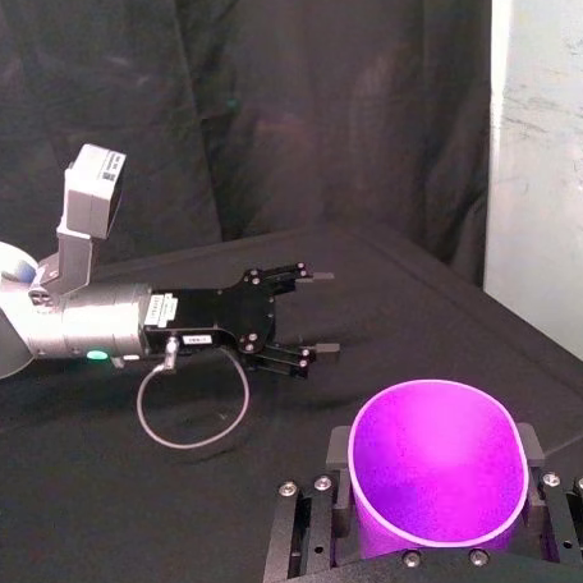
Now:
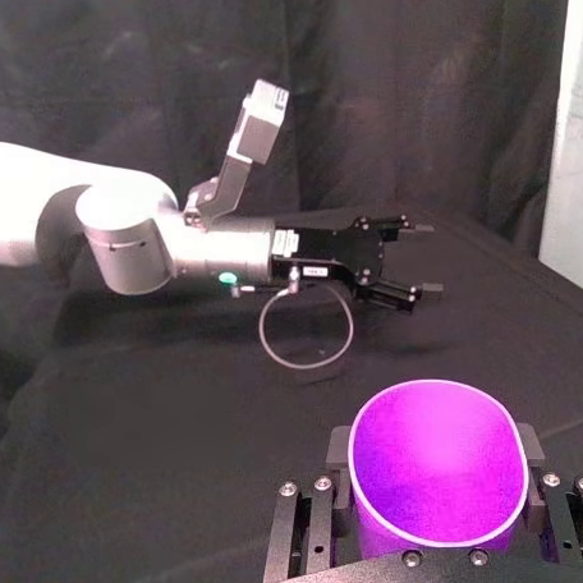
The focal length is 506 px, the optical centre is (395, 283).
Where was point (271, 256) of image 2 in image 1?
[144, 327]
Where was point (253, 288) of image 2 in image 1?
[137, 356]
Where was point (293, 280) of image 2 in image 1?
[170, 353]
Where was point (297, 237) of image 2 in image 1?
[175, 301]
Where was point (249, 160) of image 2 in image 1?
[87, 236]
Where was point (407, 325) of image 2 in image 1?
[321, 374]
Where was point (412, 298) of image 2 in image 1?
[304, 363]
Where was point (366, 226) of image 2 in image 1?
[256, 281]
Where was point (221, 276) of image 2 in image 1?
[89, 354]
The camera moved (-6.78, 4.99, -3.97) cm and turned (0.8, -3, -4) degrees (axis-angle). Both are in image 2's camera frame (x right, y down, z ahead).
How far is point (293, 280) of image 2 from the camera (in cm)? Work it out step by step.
In image 1: (170, 353)
Lens distortion: small
With the camera's turn undone = (170, 353) rotated by (-0.8, 3, 4) degrees = (196, 344)
Disparity in x = 196 - 293 = -97 px
Pixels from centre = 196 - 395 = -199 px
Depth = (focal length * move right - pixels from centre * move ahead) / disparity = (506 * (-6.78) - (-199) * (-3.97)) / (-97) = (-3430.68 - 790.03) / (-97) = -4220.71 / (-97) = 43.5 cm
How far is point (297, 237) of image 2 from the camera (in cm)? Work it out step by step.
In image 1: (175, 301)
Lens distortion: small
With the camera's turn undone = (175, 301) rotated by (-0.8, 3, 4) degrees = (205, 293)
Disparity in x = 205 - 297 = -92 px
Pixels from centre = 205 - 395 = -190 px
Depth = (focal length * move right - pixels from centre * move ahead) / disparity = (506 * (-6.78) - (-190) * (-3.97)) / (-92) = (-3430.68 - 754.3) / (-92) = -4184.98 / (-92) = 45.5 cm
